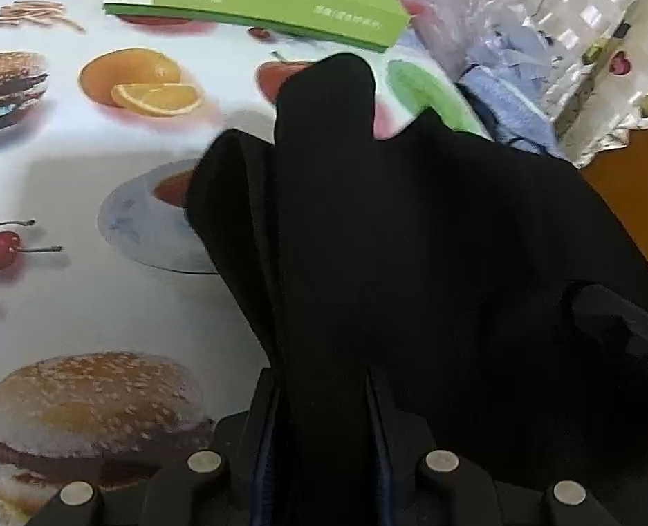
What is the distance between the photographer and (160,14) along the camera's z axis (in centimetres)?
25.4

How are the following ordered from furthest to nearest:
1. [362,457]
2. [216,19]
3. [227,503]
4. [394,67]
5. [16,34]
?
[394,67] > [216,19] > [16,34] > [362,457] > [227,503]

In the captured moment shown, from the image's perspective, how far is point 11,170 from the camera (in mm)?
160

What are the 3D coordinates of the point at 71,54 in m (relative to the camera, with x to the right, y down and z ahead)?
(-0.158, -0.132, 0.209)

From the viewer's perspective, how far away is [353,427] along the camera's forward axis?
9.3 centimetres

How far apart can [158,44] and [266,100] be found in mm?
88

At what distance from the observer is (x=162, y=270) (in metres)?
0.168

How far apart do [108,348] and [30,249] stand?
0.057m

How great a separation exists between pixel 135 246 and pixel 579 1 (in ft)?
2.155

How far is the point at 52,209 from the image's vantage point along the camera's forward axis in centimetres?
16.0

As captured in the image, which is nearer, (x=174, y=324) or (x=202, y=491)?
(x=202, y=491)

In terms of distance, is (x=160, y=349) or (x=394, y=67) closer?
(x=160, y=349)

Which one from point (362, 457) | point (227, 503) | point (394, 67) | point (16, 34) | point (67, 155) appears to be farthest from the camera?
point (394, 67)

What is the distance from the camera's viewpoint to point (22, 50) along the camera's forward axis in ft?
0.648

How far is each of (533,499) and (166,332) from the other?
13.8 centimetres

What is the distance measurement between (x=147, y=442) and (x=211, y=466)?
0.075 meters

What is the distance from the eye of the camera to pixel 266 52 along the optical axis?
0.274 meters

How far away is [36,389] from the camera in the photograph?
0.125 metres

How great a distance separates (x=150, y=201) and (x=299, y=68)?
159mm

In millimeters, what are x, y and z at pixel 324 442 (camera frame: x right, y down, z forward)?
(0, 41, 91)

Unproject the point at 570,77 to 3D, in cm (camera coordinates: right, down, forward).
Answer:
(44.7, -33.8, 62.5)

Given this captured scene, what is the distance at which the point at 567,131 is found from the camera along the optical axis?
692 millimetres

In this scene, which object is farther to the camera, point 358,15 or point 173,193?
point 358,15
